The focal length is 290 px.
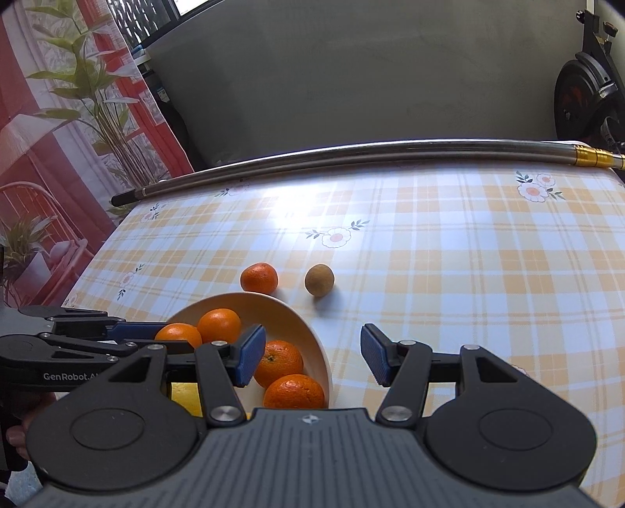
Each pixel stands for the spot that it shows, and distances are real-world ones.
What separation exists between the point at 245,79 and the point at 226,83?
11.4 centimetres

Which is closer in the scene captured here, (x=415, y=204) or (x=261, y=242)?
(x=415, y=204)

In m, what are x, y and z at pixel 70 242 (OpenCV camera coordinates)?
(-0.739, -0.048, 0.669)

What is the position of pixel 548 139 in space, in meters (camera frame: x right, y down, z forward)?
(1.146, -0.573, 0.964)

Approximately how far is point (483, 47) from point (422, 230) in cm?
117.7

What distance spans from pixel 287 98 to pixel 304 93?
3.80 inches

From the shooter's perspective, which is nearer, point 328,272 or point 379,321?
point 379,321

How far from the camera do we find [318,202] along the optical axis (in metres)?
0.355

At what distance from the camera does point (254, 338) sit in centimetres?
11.5

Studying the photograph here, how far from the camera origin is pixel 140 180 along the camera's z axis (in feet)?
2.816

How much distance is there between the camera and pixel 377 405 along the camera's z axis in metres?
0.175

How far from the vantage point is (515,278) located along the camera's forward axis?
20.0 centimetres

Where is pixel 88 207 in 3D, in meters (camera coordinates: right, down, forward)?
(-0.701, -0.159, 0.715)

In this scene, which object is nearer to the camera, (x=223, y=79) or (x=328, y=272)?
(x=328, y=272)

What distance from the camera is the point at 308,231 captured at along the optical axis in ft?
1.057

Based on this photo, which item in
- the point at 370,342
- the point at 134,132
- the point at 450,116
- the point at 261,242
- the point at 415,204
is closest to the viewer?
the point at 370,342

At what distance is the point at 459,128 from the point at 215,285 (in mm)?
1325

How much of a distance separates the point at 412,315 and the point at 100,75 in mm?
1072

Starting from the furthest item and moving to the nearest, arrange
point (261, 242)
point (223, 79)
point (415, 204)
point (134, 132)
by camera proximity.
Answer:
1. point (223, 79)
2. point (134, 132)
3. point (261, 242)
4. point (415, 204)

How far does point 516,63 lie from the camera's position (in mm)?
791

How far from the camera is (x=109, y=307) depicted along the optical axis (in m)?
0.346

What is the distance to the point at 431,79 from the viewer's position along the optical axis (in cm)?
101.7

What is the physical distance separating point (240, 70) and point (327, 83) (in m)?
0.452
